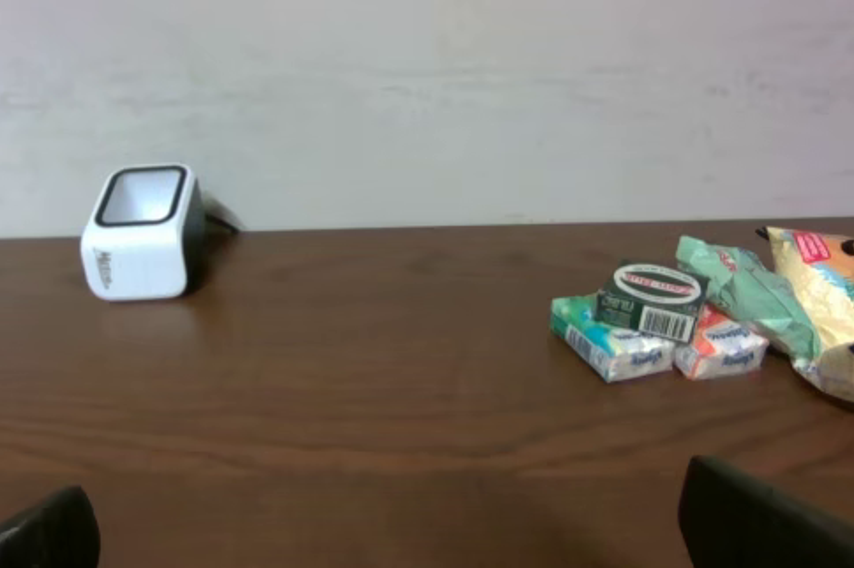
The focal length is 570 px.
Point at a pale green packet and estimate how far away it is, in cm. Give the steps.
Position in the image: (752, 297)
Opposite edges: (682, 239), (819, 345)
Size in the image = √((819 − 682)² + (345 − 239)²) = 173 px
True size ≈ 11.9 cm
Distance = focal length × true size ÷ size in the image = 570 × 11.9 ÷ 173 = 39.2 cm
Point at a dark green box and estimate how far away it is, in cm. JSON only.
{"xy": [653, 297], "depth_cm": 37.2}
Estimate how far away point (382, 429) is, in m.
0.35
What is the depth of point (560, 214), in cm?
60.4
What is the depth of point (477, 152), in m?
0.57
